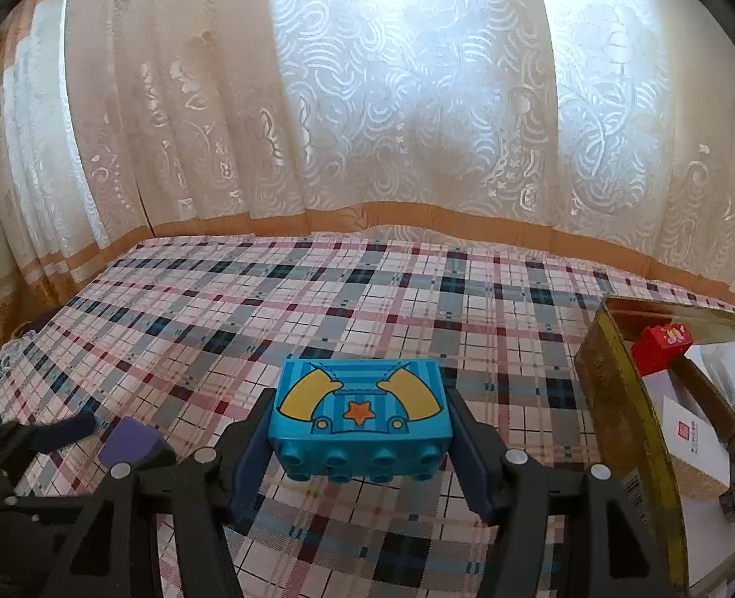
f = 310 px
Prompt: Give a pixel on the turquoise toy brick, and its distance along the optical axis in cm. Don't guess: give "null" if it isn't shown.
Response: 361,413, 10.0 centimeters

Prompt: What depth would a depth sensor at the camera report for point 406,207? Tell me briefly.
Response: The depth is 34.2 centimeters.

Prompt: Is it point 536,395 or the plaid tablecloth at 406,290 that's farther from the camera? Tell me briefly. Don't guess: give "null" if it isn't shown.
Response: The plaid tablecloth at 406,290, by depth.

